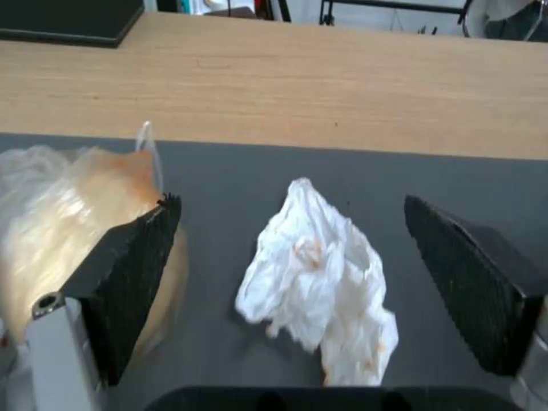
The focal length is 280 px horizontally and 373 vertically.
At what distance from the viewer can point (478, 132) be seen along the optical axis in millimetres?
320

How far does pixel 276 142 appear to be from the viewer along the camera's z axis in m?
0.262

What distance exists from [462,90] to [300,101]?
0.243 metres

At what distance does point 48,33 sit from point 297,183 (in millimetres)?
343

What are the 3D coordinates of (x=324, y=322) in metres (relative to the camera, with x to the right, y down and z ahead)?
(0.022, 0.040, 0.125)

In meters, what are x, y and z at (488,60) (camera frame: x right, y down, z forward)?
(0.359, -0.184, 0.464)

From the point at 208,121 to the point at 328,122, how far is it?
123mm

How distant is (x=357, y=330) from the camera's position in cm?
13.5

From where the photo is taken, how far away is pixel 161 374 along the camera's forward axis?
0.136m

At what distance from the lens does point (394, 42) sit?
1.498 ft

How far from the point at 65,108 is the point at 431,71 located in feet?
1.502

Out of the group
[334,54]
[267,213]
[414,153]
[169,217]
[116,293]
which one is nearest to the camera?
[116,293]

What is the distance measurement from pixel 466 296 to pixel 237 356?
0.105 m

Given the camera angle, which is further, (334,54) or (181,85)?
(334,54)

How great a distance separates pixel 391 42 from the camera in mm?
455

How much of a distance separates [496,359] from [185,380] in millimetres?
126

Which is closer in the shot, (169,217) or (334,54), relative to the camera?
(169,217)

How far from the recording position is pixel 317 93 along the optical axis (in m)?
0.325

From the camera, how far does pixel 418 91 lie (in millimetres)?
360

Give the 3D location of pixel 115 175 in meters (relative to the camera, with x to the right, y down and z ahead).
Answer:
(-0.078, -0.011, 0.135)

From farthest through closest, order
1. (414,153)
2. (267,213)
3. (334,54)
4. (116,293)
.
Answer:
(334,54) > (414,153) > (267,213) > (116,293)

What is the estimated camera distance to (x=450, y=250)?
0.329ft
